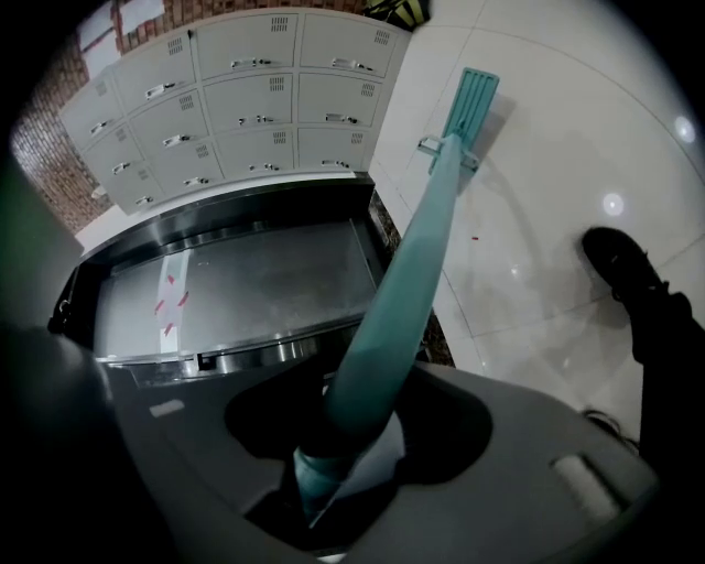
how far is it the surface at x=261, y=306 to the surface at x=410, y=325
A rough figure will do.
83 cm

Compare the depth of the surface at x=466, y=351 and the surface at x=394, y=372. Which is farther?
the surface at x=466, y=351

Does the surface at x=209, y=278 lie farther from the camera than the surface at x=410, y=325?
yes

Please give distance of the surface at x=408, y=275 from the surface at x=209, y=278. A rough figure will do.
105 cm

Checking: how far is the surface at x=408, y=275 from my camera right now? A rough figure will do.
9 cm

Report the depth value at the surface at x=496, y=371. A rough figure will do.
43 cm

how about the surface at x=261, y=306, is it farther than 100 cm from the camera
no

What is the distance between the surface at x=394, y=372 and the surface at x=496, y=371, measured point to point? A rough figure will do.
65 cm

